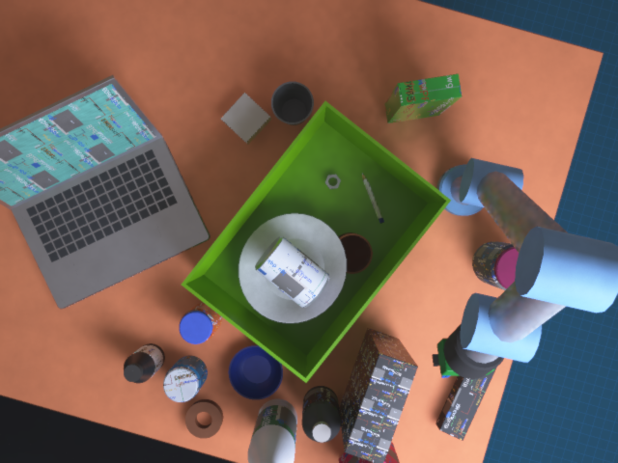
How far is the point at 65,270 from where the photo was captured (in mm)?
1178

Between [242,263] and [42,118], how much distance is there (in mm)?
411

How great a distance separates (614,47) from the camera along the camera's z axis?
187.6cm

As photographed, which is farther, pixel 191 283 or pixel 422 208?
pixel 422 208

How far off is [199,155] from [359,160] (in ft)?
0.996

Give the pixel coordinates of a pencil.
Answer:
[373, 199]

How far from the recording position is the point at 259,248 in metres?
1.136

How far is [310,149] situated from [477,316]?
1.759ft

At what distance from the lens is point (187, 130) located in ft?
3.877

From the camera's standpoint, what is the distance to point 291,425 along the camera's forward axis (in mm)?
1081

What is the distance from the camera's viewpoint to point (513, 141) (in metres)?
1.177

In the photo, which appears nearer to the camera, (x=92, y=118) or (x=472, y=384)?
(x=92, y=118)

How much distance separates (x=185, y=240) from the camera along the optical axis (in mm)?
1175

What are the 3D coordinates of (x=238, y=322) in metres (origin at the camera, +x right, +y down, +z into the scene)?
(-0.117, 0.152, 1.039)

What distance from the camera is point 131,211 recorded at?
3.849 feet

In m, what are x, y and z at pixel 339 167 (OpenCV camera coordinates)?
(0.057, -0.121, 1.178)

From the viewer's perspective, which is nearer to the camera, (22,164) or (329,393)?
(22,164)

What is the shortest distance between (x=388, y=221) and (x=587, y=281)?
23.64 inches
